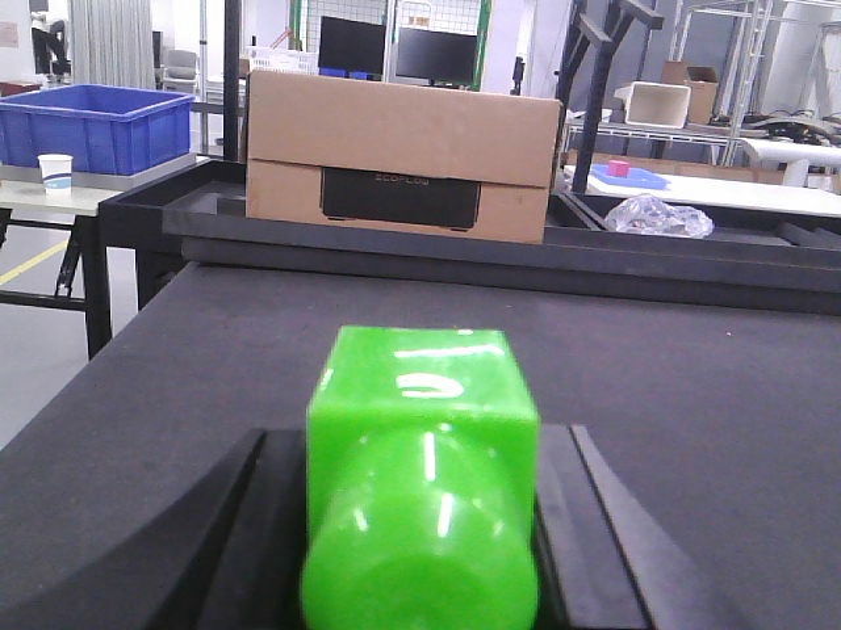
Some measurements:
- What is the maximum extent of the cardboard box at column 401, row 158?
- Approx. 44.7 centimeters.
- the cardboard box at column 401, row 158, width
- Approx. 21.0 centimeters.
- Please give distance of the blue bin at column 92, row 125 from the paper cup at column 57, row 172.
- Approx. 13.6 centimeters.
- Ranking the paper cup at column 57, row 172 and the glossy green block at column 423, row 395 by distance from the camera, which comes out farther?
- The paper cup.
